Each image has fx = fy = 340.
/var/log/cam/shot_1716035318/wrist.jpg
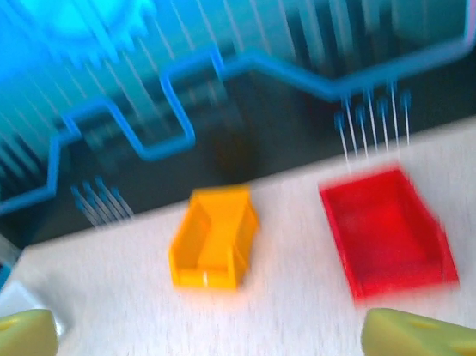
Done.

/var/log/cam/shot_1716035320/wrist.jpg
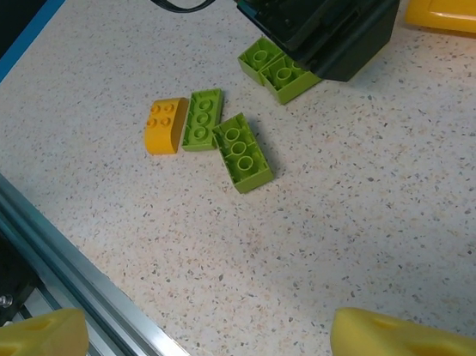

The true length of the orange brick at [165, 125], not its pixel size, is 5.9 cm.
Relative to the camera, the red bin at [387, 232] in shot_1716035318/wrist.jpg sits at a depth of 50.6 cm.
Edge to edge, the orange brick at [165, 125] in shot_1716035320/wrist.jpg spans 3.6 cm.
